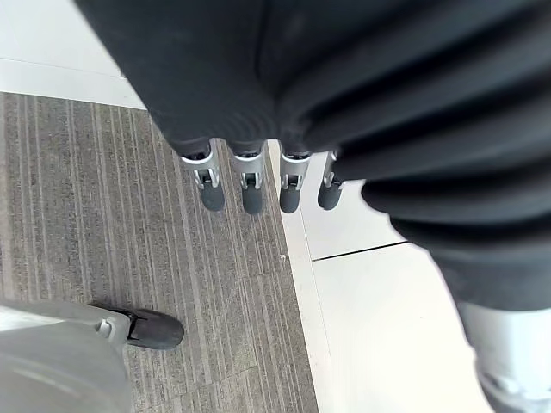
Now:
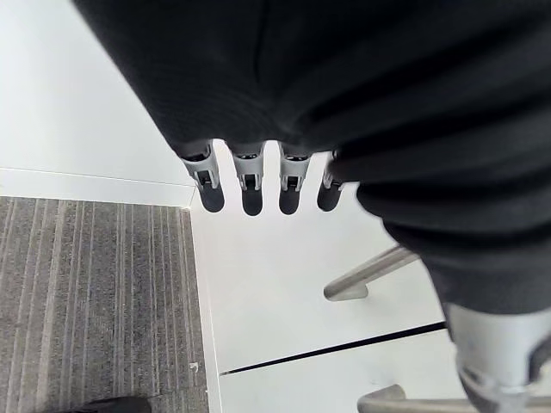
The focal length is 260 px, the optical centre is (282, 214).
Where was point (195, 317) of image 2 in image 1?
[279, 223]
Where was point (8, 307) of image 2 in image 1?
[154, 206]
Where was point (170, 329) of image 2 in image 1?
[264, 230]
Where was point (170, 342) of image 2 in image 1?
[266, 240]
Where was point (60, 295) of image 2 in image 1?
[188, 199]
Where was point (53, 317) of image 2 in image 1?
[187, 216]
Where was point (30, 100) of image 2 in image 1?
hidden
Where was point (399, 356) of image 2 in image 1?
hidden
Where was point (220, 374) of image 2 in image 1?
[312, 261]
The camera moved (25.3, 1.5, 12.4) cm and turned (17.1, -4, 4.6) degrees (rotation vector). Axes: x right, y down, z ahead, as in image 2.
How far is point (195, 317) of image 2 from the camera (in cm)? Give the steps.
Match in image 1: (279, 223)
Lens distortion: small
With the camera's turn undone = (279, 223) rotated by (-17.1, 4, -4.6) degrees = (302, 303)
Shift in x = 302 - 195 = 107 px
Pixels from centre = 302 - 282 = 20 px
Depth = (focal length * move right - pixels from centre * move ahead) / shift = (260 * 25.3 - 20 * 12.4) / 107 = (6578 - 248) / 107 = 6330 / 107 = 59.2 cm
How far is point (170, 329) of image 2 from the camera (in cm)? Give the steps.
Match in image 1: (264, 230)
Lens distortion: small
With the camera's turn undone = (264, 230) rotated by (-17.1, 4, -4.6) degrees = (286, 312)
Shift in x = 286 - 170 = 116 px
Pixels from centre = 286 - 282 = 4 px
Depth = (focal length * move right - pixels from centre * move ahead) / shift = (260 * 25.3 - 4 * 12.4) / 116 = (6578 - 49.6) / 116 = 6528.4 / 116 = 56.3 cm
